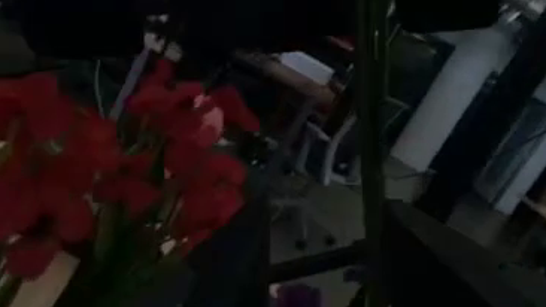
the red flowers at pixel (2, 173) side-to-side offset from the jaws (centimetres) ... left 11.6
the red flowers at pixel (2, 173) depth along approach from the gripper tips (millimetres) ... 67
